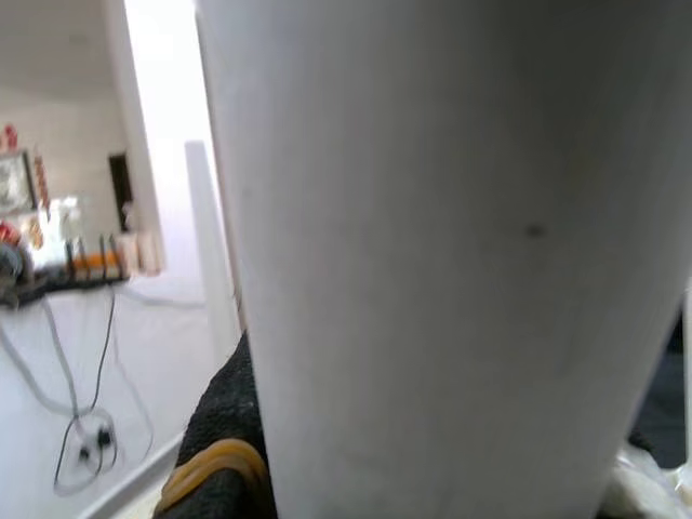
Prompt: Next, the distance between point column 297, row 171 and point column 681, row 84. Report lengths in cm.
Response: Taking depth into account, point column 297, row 171 and point column 681, row 84 are 3.8 cm apart.

Prompt: how much farther is point column 240, row 453 compared to point column 681, row 84
Report lengths in cm.
Response: From the camera, point column 240, row 453 is more distant than point column 681, row 84 by 2.6 cm.

Prompt: I need to know: is point column 297, row 171 over 3.2 cm from the camera?
Response: Yes.

Prompt: Give me the depth of point column 243, row 461. Report lengths in cm.
Response: From where the picture was taken, point column 243, row 461 is about 6.5 cm away.

Prompt: Looking at this photo, what's the depth of point column 507, row 39, in cm?
Response: Measured from the camera, point column 507, row 39 is 4.1 cm away.

Prompt: What is the true 3D distance from point column 507, row 39 to point column 433, row 347, in cm?
Response: The straight-line distance between point column 507, row 39 and point column 433, row 347 is 3.3 cm.

Prompt: Give the depth of point column 433, row 347 relative to the camera. Report lengths in cm.
Response: Point column 433, row 347 sits 5.1 cm from the camera.

